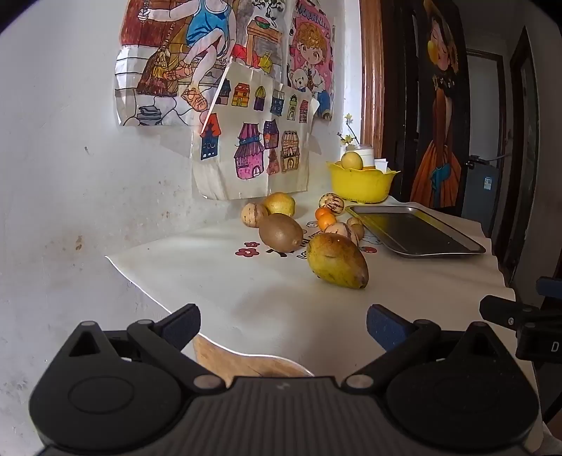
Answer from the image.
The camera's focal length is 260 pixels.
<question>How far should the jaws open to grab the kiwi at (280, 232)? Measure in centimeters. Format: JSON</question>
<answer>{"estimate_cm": 6.2}</answer>
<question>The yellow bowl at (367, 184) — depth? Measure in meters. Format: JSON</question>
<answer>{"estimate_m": 0.644}</answer>
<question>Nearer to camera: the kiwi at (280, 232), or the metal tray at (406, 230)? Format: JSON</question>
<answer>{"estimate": "kiwi"}</answer>
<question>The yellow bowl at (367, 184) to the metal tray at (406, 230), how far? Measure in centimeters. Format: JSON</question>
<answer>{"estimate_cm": 21.3}</answer>
